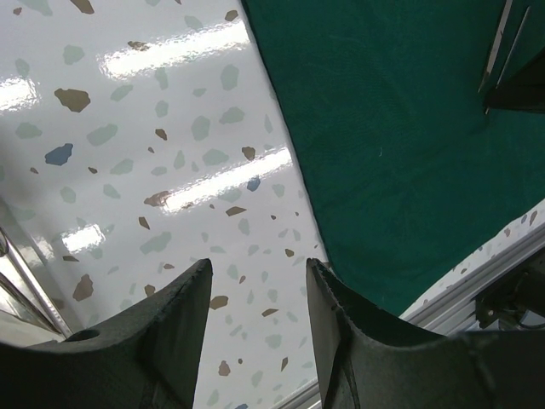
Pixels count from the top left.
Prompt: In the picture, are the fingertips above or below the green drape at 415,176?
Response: below

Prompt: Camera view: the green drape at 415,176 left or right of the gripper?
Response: right

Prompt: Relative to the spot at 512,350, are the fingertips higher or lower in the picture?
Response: higher

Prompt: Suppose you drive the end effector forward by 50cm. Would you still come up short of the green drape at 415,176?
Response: no

